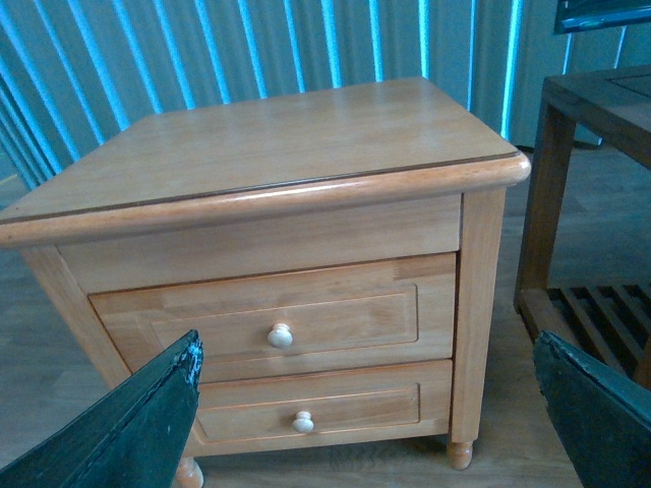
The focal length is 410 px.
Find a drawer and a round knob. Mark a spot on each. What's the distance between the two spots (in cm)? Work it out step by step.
Drawer: at (385, 312), depth ≈ 41.8 cm
Round knob: at (279, 338), depth ≈ 41.4 cm
Difference across the image ≈ 11.1 cm
Depth difference = 41.8 - 41.4 = 0.4 cm
Straight-line distance = sqrt(difference across the image^2 + depth difference^2) = sqrt(11.1^2 + 0.4^2) = 11.1 cm
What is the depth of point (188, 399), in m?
0.090
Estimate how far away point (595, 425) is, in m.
0.079
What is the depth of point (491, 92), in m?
1.440
